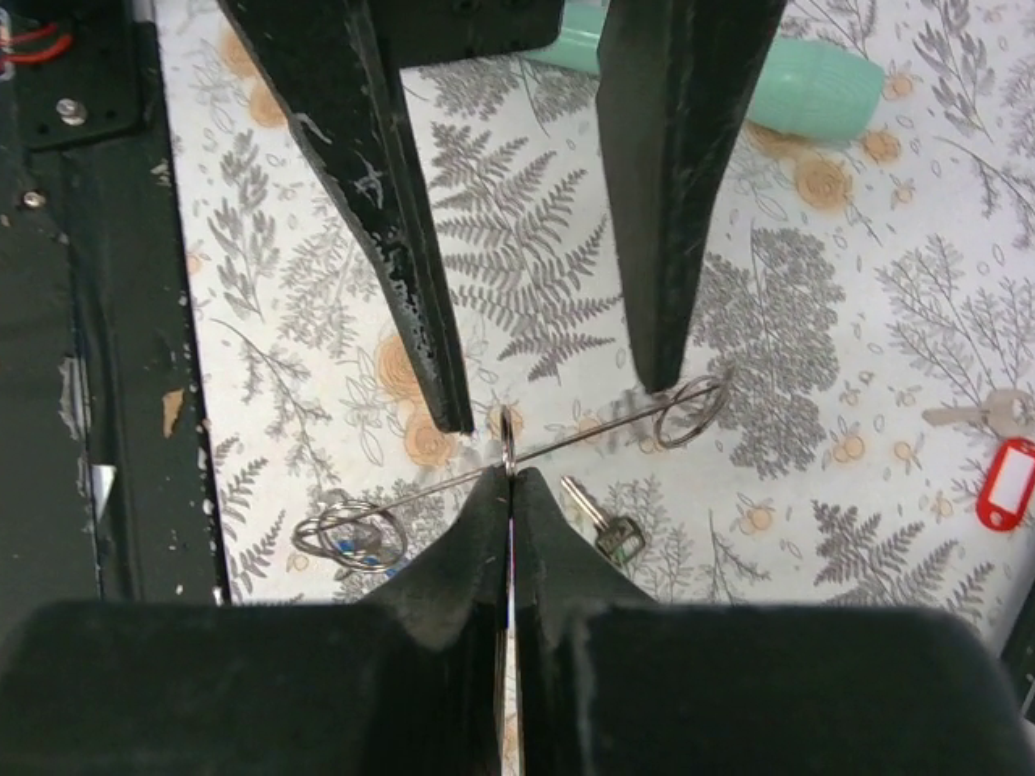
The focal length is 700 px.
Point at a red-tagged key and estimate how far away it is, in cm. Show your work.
Location: (1016, 469)
Edges: (993, 529), (1026, 440)
Size in the image = sqrt((1026 - 993)^2 + (529 - 440)^2) = 95 px
True size: about 4.8 cm
Distance from the camera = focal length * true size / size in the image = 700 * 4.8 / 95 = 35.4 cm
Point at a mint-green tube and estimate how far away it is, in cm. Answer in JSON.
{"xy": [815, 96], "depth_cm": 34.3}
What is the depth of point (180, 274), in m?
0.384
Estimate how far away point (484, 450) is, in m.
0.360
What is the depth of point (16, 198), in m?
0.392
